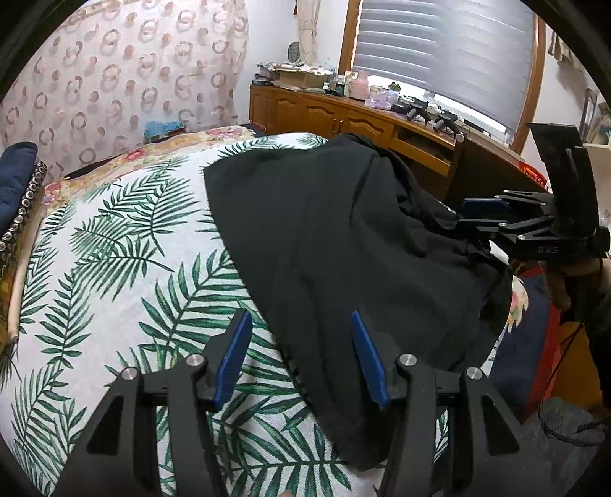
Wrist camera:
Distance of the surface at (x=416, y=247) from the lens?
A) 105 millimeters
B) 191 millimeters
B

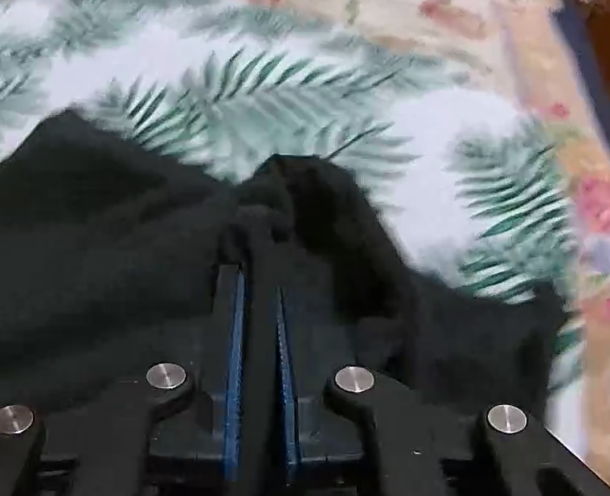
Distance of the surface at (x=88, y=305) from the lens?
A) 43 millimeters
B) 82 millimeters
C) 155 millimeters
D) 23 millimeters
C

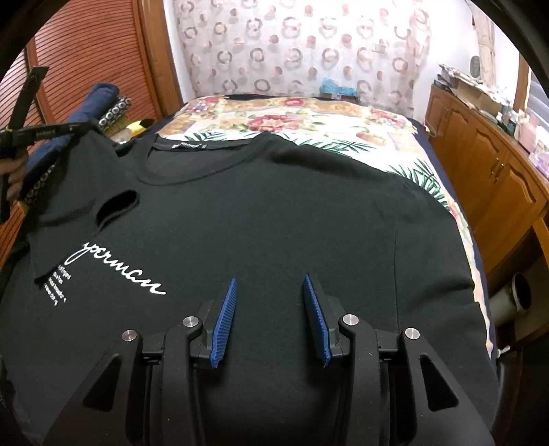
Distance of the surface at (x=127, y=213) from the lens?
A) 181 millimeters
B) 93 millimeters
A

